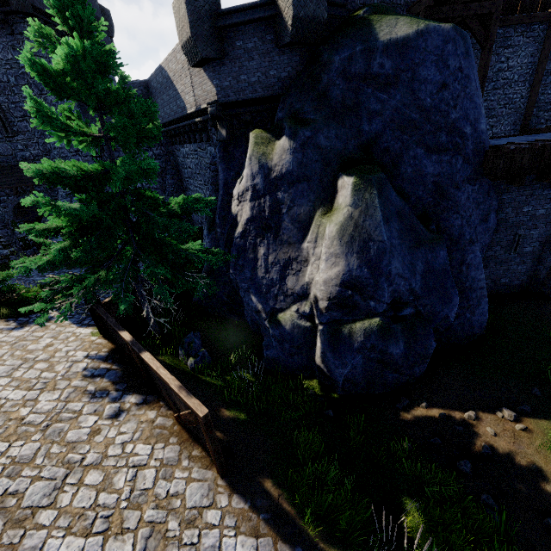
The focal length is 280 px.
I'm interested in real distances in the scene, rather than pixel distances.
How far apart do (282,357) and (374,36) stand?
35.8 feet

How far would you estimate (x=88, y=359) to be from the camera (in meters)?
7.93

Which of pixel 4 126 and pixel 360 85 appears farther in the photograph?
pixel 4 126

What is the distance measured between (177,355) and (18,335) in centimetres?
497

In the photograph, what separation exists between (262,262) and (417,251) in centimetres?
489

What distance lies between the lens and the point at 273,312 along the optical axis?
9.48m

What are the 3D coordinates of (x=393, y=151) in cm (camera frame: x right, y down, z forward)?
(377, -396, 883)

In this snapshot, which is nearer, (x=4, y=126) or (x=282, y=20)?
(x=282, y=20)

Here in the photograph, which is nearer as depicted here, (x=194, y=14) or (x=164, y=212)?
(x=164, y=212)

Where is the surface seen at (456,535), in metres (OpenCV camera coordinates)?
(3.50, 5.04, 5.33)

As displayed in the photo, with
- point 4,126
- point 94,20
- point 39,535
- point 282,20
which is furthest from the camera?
point 4,126

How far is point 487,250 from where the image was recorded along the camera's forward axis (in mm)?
10820

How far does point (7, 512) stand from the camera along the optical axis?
15.5ft

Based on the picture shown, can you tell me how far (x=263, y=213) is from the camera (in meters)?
9.41

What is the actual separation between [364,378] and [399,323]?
1.94 m

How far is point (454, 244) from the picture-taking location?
29.9ft

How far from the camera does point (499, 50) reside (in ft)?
44.7

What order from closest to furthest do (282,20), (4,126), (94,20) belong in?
(94,20)
(282,20)
(4,126)

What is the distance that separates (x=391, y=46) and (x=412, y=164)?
3787mm

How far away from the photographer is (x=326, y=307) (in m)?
8.30

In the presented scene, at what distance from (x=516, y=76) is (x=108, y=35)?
97.2 ft

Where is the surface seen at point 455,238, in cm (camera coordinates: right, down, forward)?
(595, -121, 909)

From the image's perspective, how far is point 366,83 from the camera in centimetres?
897
